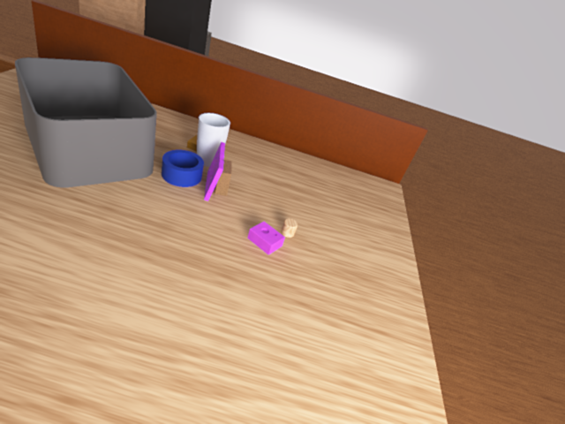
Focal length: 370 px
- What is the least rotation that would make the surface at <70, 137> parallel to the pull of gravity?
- roughly 0°
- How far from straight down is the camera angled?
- roughly 55°
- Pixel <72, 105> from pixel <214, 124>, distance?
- roughly 405 millimetres
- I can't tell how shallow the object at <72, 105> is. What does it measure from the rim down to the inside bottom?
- roughly 158 millimetres
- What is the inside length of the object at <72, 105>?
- roughly 330 millimetres
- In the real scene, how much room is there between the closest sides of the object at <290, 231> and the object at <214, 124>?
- roughly 290 millimetres
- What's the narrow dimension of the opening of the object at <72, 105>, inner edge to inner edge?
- roughly 236 millimetres
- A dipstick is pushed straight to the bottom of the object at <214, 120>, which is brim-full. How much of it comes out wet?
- roughly 126 millimetres
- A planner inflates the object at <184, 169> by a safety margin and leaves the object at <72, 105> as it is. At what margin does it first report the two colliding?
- roughly 21 millimetres
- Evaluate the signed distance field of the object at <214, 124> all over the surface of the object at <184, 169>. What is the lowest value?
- roughly 27 millimetres
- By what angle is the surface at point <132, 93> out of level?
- roughly 90°
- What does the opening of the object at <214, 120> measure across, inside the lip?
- roughly 76 millimetres
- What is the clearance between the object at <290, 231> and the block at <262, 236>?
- roughly 32 millimetres
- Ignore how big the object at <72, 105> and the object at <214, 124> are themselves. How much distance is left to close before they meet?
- roughly 122 millimetres
